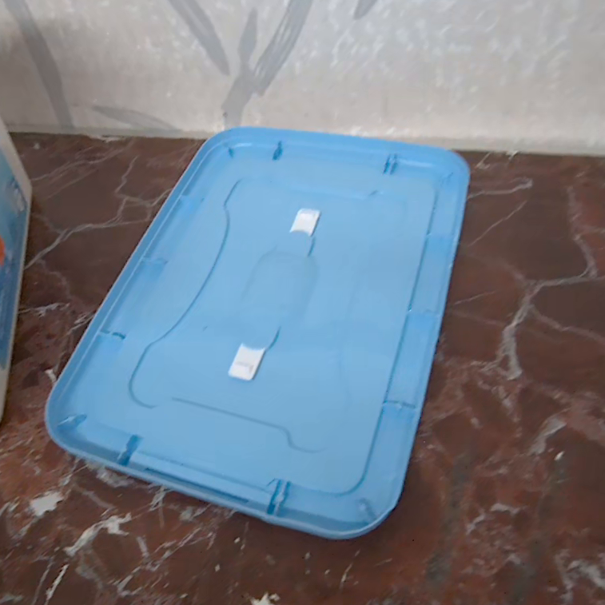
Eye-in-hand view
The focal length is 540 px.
So how far away from us is the blue lid at pixel (x=240, y=386) in this picture? Measure in inches.
14.9 inches

Tell me the width of the blue lid at pixel (x=240, y=386) in the real world. Measure in inches.
9.9 inches

